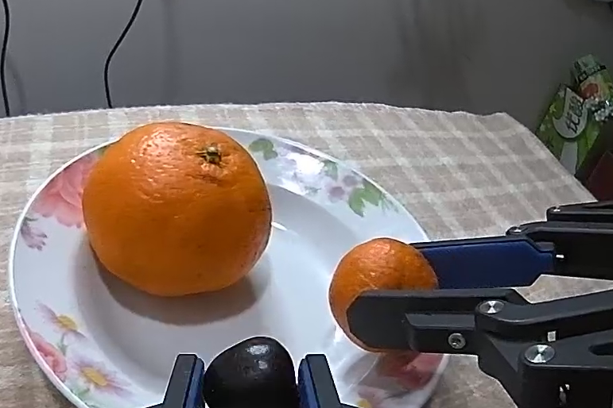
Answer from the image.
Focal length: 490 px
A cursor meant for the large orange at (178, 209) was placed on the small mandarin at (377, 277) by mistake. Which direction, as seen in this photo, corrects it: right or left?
left
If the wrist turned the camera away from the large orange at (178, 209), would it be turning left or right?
right
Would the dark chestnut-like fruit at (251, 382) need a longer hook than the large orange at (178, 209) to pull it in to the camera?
no
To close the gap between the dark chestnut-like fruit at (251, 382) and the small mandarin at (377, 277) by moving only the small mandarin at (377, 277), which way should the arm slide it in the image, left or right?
left
